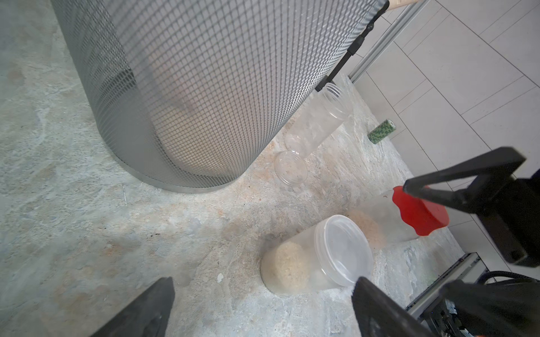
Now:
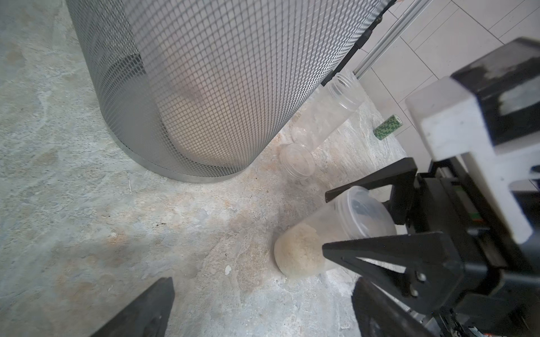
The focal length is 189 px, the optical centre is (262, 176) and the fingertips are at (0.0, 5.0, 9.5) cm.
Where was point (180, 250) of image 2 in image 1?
[174, 260]
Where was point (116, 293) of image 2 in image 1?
[111, 302]
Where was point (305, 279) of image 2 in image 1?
[295, 287]
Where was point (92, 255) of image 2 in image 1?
[89, 266]
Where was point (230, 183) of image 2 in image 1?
[223, 192]
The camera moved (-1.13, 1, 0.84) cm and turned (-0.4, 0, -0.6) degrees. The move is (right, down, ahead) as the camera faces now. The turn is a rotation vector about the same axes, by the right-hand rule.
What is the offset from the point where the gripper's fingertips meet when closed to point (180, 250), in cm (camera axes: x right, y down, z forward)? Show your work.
Same point in image 1: (174, 260)
Lens distortion: small
Corrected for the turn = (174, 260) rotated by (0.4, 0, 0.6) degrees = (173, 258)
Shift in y = 258 - 250 = 8 px, too small to triangulate
Estimated depth: about 19.0 cm
Right of the camera: about -8.2 cm
Down from the camera: about 7.0 cm
Offset = (right, down, depth) - fingertips = (-8.2, 7.0, 19.0) - (0.0, 5.0, 9.5) = (-8.2, 2.0, 9.5) cm
Between the fingers? no
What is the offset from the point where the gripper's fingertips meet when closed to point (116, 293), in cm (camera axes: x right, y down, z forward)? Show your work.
Same point in image 1: (111, 302)
Lens distortion: small
Corrected for the turn = (111, 302) rotated by (0.4, 0, 0.6) degrees = (110, 299)
Shift in x = 110 - 116 = -6 px, too small to triangulate
Estimated depth: about 15.5 cm
Right of the camera: about -12.0 cm
Down from the camera: about 9.0 cm
Offset = (right, down, depth) - fingertips = (-12.0, 9.0, 15.5) - (0.0, 5.0, 9.5) = (-12.0, 4.0, 6.0) cm
Between the fingers? no
